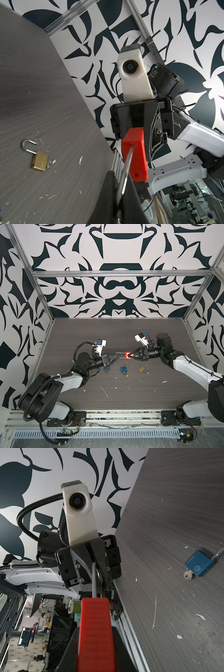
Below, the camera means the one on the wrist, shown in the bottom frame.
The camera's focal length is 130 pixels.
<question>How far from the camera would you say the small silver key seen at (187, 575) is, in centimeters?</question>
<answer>27.9 cm</answer>
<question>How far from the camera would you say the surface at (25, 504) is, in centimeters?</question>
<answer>55.7 cm</answer>
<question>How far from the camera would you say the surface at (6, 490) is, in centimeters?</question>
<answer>50.9 cm</answer>
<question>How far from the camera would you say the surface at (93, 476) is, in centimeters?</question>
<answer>59.1 cm</answer>
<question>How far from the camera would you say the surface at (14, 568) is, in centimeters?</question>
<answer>33.4 cm</answer>
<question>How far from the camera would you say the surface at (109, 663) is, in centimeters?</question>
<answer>6.2 cm</answer>
